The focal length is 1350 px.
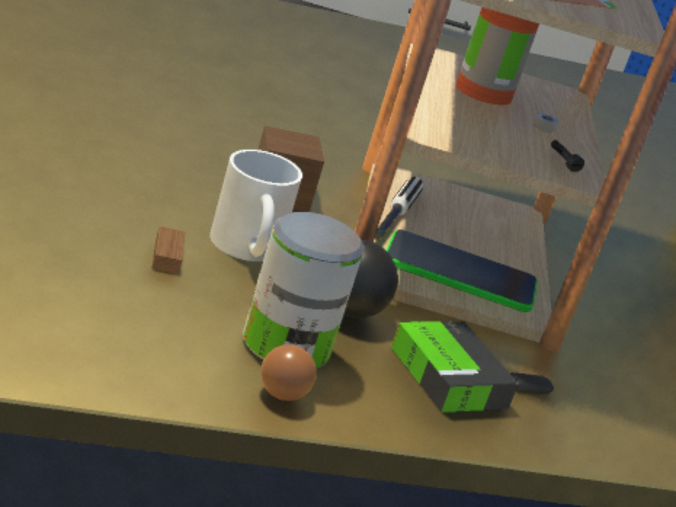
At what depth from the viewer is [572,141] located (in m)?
1.27

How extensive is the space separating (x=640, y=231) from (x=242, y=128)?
0.46m

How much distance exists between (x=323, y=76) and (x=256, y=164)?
1.548 feet

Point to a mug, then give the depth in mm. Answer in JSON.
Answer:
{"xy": [253, 202], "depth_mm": 1193}

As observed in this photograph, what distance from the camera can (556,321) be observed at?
1.22 metres

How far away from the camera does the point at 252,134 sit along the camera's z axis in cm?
147.2

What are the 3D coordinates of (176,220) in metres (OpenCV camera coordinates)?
(-0.150, -0.031, 1.251)

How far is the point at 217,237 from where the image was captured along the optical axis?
48.22 inches

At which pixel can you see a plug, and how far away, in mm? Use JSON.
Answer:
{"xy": [532, 382], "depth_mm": 1154}

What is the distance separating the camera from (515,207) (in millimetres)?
1464

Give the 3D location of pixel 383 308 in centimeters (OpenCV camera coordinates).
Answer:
(3.9, 4.8, 116.4)

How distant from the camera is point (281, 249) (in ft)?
3.41

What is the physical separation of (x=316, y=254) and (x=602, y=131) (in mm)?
862

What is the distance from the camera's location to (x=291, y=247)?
1.03m

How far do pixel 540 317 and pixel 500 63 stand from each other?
0.24 meters

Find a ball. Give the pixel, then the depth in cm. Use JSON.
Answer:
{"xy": [288, 372], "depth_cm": 101.7}

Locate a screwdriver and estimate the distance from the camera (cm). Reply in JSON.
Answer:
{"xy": [400, 204], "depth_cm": 135.3}

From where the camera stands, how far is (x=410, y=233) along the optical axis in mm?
1317
